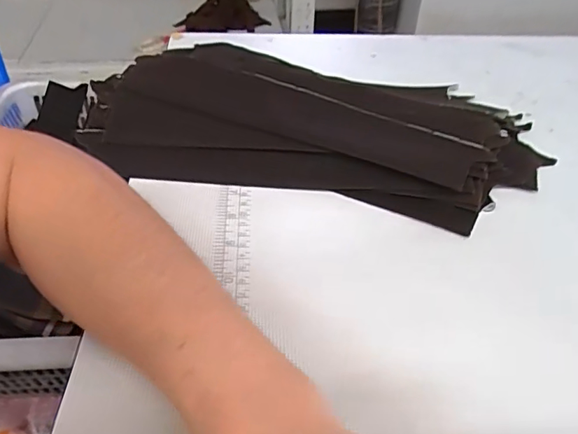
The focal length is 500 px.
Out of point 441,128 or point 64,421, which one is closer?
point 64,421

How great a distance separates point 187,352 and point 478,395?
0.488 feet

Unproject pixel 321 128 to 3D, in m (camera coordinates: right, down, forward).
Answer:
(0.024, -0.067, 0.375)

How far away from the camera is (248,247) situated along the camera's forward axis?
314 mm

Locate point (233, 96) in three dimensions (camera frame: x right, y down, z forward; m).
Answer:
(-0.044, -0.095, 0.396)

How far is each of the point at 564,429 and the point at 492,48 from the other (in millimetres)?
410

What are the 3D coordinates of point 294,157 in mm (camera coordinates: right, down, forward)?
(4, -44, 367)

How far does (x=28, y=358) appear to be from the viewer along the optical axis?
0.380 meters

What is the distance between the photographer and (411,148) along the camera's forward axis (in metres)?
0.356

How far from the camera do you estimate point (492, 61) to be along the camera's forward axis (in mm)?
509

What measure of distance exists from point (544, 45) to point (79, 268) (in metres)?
0.532

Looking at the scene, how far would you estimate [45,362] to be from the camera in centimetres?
37.9

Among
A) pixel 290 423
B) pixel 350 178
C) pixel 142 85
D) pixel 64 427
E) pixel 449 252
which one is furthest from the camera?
pixel 142 85

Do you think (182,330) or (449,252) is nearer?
(182,330)

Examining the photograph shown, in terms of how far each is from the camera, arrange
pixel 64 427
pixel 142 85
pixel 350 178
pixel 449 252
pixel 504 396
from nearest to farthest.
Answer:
pixel 64 427
pixel 504 396
pixel 449 252
pixel 350 178
pixel 142 85

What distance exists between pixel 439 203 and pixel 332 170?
0.254 ft

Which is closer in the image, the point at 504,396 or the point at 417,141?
the point at 504,396

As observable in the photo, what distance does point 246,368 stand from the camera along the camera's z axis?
0.630ft

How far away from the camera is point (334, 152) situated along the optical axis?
1.199 feet

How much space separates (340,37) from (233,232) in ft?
1.122

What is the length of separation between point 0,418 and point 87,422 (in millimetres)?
751

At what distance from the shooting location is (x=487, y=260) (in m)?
0.315

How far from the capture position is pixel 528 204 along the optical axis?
0.356 metres
